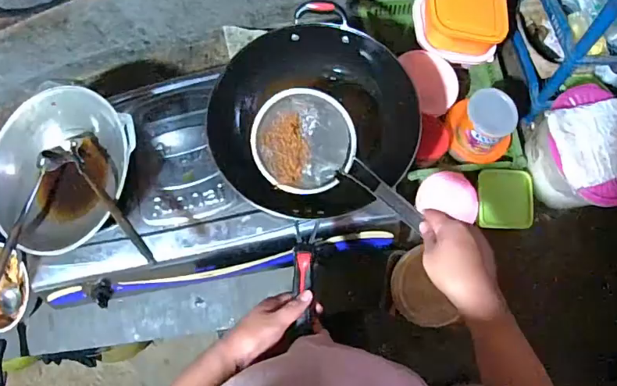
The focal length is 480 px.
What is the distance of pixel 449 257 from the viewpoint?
0.53m

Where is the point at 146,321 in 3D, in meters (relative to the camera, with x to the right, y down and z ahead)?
(-0.323, 0.248, 0.890)

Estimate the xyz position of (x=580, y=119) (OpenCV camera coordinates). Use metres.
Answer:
(0.455, -0.144, 0.712)

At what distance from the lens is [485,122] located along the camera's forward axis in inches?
29.56

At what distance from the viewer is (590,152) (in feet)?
2.29

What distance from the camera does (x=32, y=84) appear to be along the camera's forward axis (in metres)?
0.95

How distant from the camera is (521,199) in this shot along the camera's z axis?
2.741ft

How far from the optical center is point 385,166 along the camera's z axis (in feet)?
2.27

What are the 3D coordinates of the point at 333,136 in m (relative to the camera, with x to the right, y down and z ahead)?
(0.037, -0.084, 0.701)

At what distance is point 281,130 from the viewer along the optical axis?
2.348ft

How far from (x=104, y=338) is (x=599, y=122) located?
1028 mm

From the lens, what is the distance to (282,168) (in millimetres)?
714

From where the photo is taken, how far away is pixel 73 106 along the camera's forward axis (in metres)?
0.76
